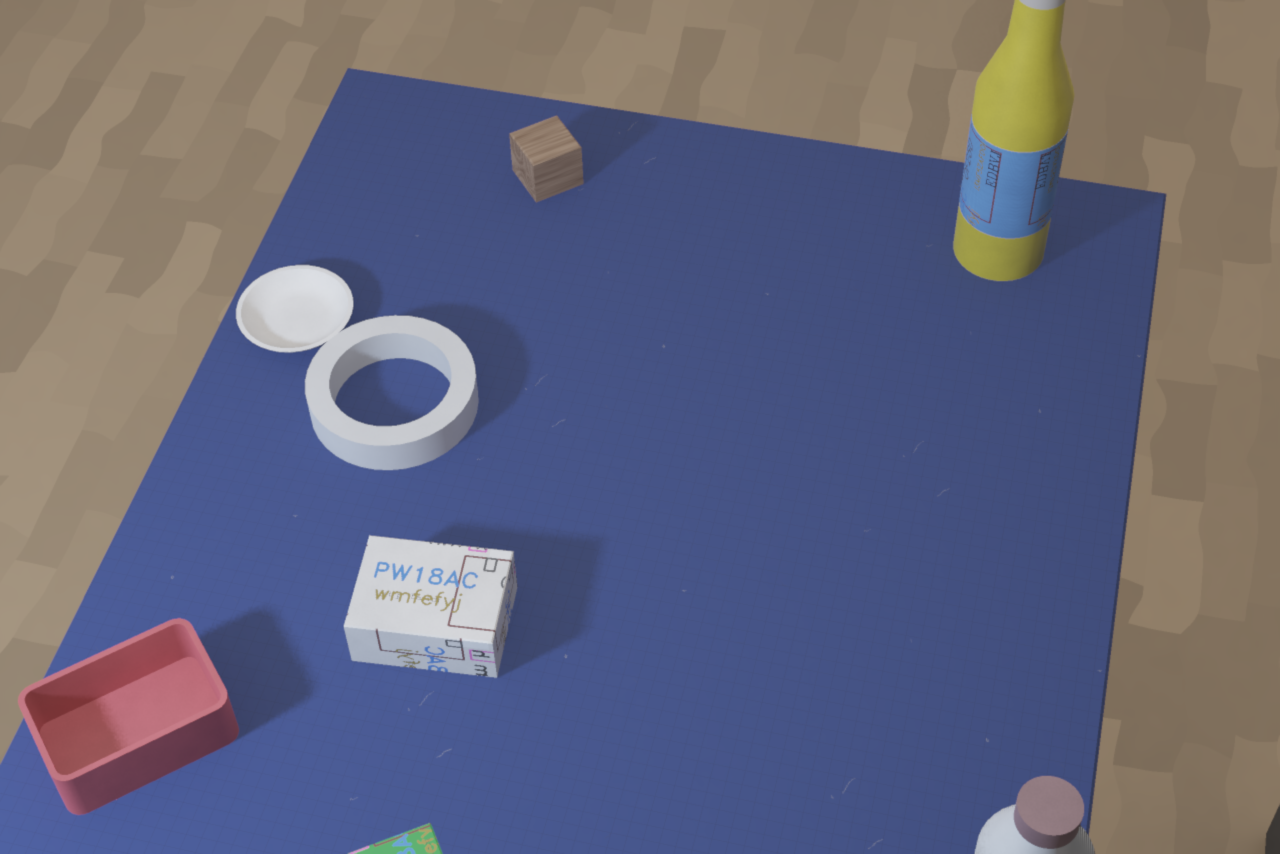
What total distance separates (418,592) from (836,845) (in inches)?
10.66

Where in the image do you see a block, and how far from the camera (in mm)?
[546,158], 1374 mm

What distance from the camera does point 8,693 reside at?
213.7 centimetres

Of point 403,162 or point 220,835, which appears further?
point 403,162

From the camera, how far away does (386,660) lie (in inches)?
45.82

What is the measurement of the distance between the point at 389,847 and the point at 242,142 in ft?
6.301

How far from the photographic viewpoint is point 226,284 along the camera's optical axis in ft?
8.192

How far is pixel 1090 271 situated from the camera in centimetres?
134.9

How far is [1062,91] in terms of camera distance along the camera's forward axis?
1.235 meters

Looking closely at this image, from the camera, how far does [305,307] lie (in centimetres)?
133.7

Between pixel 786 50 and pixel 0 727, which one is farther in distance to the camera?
pixel 786 50

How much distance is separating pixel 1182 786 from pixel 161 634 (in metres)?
1.231

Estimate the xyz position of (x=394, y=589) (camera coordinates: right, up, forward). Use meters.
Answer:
(-0.138, -0.092, 1.156)

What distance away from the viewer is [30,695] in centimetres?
112.1

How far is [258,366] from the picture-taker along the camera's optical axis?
4.302 feet

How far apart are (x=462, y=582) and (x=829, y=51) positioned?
68.02 inches

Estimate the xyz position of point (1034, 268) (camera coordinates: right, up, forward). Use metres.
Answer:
(0.259, 0.104, 1.348)
